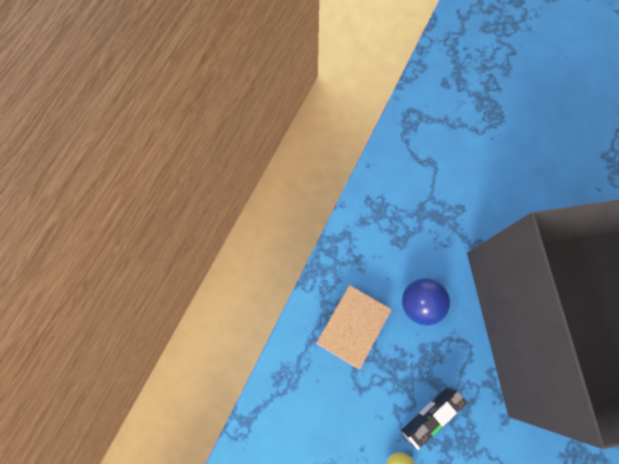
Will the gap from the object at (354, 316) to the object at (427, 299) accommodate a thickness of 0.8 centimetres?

Yes

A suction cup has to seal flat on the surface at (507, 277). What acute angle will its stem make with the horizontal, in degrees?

0

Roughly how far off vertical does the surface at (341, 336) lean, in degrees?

90

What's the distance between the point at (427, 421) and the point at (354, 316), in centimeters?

16.2

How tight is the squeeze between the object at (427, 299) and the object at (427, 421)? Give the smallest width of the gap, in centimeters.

8.8

